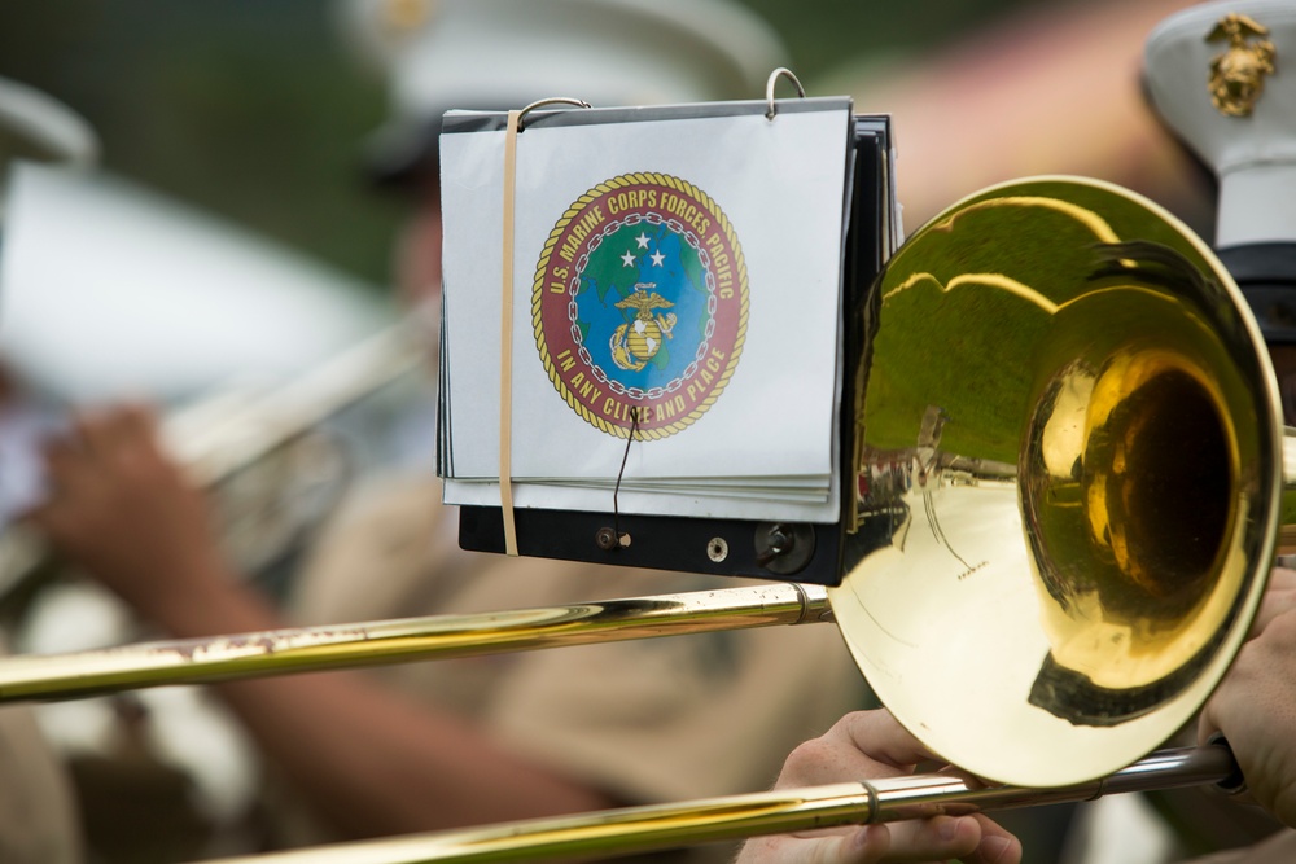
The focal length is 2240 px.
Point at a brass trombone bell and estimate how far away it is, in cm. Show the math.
Position in the image: (1058, 483)
Endpoints: (1037, 784), (1078, 183)
Span in pixels = √((1078 − 1037)² + (784 − 183)²) = 602 px
Physical span ≈ 21.0 cm
Depth = focal length × physical span / span in pixels = 2240 × 21.0 / 602 = 78.1 cm
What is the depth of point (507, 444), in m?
0.772
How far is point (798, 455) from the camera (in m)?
0.728
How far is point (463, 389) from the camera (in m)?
0.779
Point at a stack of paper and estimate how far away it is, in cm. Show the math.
Position in the image: (649, 308)
Endpoints: (537, 507), (762, 102)
Span in pixels = √((762 − 537)² + (507 − 102)²) = 463 px
Physical span ≈ 15.4 cm
Depth = focal length × physical span / span in pixels = 2240 × 15.4 / 463 = 74.5 cm
